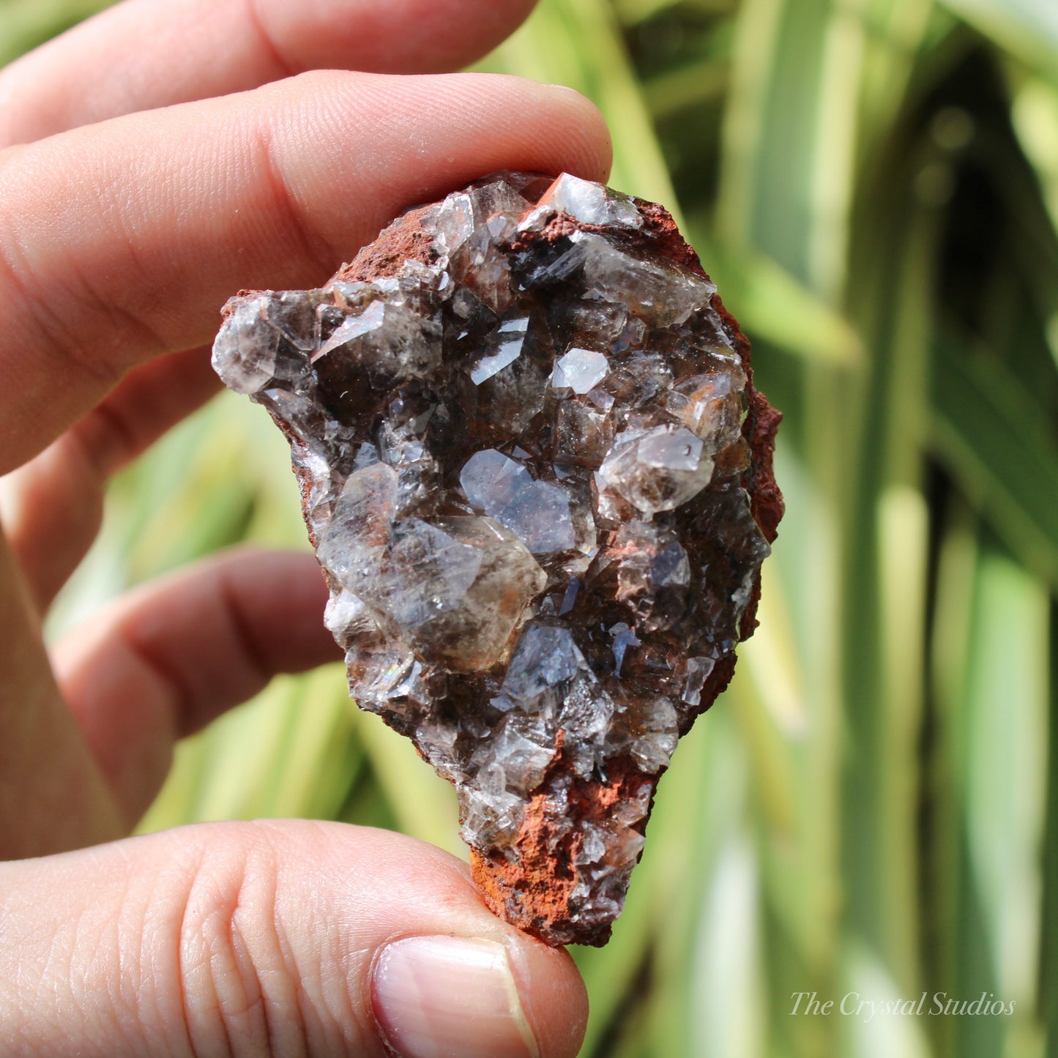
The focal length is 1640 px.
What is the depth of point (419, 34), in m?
0.171
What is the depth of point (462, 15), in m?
0.169
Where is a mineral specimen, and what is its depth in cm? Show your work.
Location: (526, 511)
Edges: (478, 183), (594, 939)
Span in the image = sqrt((594 - 478)^2 + (939 - 183)^2) = 765 px
Real span: about 6.1 cm
Depth = focal length * real span / span in the image = 1640 * 6.1 / 765 = 13.1 cm
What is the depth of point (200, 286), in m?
0.156
